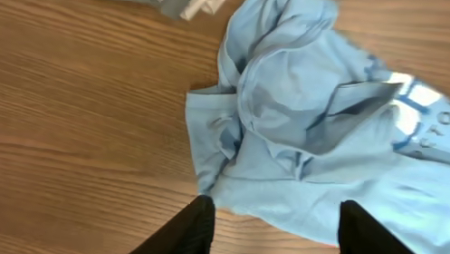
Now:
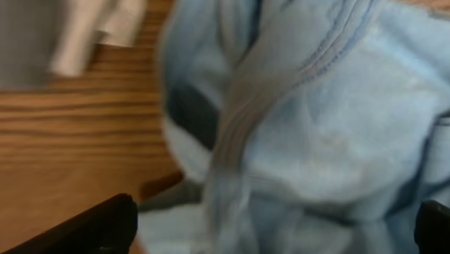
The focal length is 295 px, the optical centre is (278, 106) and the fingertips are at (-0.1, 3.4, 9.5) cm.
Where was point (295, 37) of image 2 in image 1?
[291, 33]
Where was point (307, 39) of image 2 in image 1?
[294, 34]
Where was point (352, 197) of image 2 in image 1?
[294, 107]
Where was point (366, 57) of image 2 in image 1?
[316, 50]
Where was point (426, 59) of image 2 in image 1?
[340, 59]
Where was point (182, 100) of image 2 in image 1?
[231, 46]
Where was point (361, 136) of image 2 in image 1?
[306, 82]
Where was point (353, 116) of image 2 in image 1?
[305, 72]
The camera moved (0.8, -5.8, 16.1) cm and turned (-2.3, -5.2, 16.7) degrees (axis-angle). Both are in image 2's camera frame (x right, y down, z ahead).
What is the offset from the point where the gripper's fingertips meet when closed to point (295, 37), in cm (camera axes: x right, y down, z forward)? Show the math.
Match in image 1: (291, 33)
Lens distortion: small
With the camera's turn undone = (291, 33) rotated by (2.3, 5.2, -16.7) degrees = (294, 15)
Disparity in y = 15 - 37 = -22 px
Pixels from centre = 15 - 106 = -91 px
Depth = (focal length × move down - pixels from centre × move ahead) / disparity = (295 × (-5.8) - (-91) × 16.1) / (-22) = (-1711 - (-1465.1)) / (-22) = -245.9 / (-22) = 11.2 cm
Right of the camera = (x - centre x) × depth / focal length = (295 - 278) × 11.2 / 295 = 0.6 cm
Down from the camera = (y - centre y) × depth / focal length = (37 - 106) × 11.2 / 295 = -2.6 cm
From the fingertips = (right, down, depth) - fingertips = (0.6, -2.6, 11.2) - (-0.1, 3.4, 9.5) = (0.7, -6.0, 1.7) cm
Would closing now pinch that exact spot? no
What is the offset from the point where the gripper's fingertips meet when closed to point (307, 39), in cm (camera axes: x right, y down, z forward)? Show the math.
Match in image 1: (294, 34)
Lens distortion: small
With the camera's turn undone = (294, 34) rotated by (2.3, 5.2, -16.7) degrees = (297, 16)
Disparity in y = 16 - 39 = -23 px
Pixels from centre = 16 - 106 = -90 px
Depth = (focal length × move down - pixels from centre × move ahead) / disparity = (295 × (-5.8) - (-90) × 16.1) / (-23) = (-1711 - (-1449)) / (-23) = -262 / (-23) = 11.4 cm
Right of the camera = (x - centre x) × depth / focal length = (307 - 278) × 11.4 / 295 = 1.1 cm
Down from the camera = (y - centre y) × depth / focal length = (39 - 106) × 11.4 / 295 = -2.6 cm
From the fingertips = (right, down, depth) - fingertips = (1.1, -2.6, 11.4) - (-0.1, 3.4, 9.5) = (1.2, -6.0, 1.9) cm
Would closing now pinch that exact spot? no
